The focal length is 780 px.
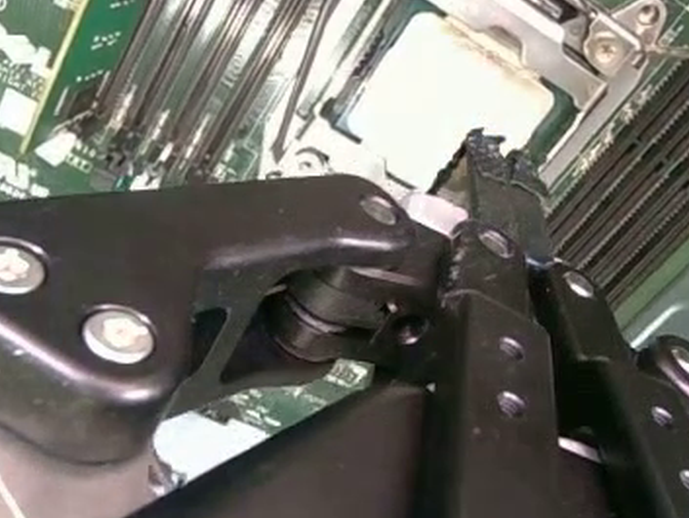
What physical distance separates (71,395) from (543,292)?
0.250 feet

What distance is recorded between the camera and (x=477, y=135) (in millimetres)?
167

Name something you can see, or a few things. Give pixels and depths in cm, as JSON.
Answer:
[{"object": "cpu", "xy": [434, 94], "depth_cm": 19.5}]

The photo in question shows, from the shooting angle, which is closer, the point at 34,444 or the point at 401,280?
the point at 34,444

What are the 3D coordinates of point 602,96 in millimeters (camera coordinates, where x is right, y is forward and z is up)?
(68, 196, 43)

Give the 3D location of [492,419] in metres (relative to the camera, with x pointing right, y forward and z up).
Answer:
(0.015, 0.078, -0.016)

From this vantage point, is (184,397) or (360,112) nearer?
(184,397)

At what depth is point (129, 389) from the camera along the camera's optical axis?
0.07 m

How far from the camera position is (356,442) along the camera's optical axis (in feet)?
0.25

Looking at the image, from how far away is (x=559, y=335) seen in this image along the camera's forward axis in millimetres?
109

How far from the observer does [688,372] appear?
111 mm

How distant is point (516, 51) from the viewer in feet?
0.61

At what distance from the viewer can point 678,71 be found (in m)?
0.19

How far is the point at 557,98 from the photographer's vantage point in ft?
0.63

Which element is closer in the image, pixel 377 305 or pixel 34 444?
pixel 34 444

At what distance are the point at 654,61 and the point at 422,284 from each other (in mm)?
117

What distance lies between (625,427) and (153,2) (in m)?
0.15

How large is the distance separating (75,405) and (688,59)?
175 mm
